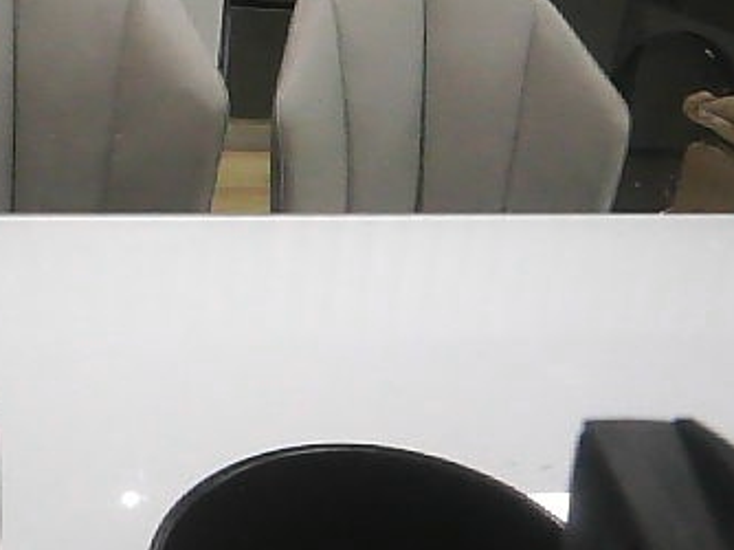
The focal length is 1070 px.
<question>Tell me the distance from the viewpoint to the surface at (427, 460). Measure in cm.</question>
<answer>45.4</answer>
<question>Pick the nearer of the surface at (69, 254) and the surface at (91, 159).</question>
<answer>surface at (69, 254)</answer>
<question>Checking: how far is the surface at (728, 328) from my camera right now, in cm?</question>
<answer>84.9</answer>
<question>is the surface at (537, 12) behind the surface at (543, 438) depth-wise</question>
<answer>yes</answer>
<question>Give the depth of the surface at (36, 452) relative to the camera. Measure in cm.</question>
<answer>57.9</answer>
<question>what's the real distance the surface at (69, 254) to the surface at (91, 159)
Measure in cm.</question>
<answer>54.5</answer>
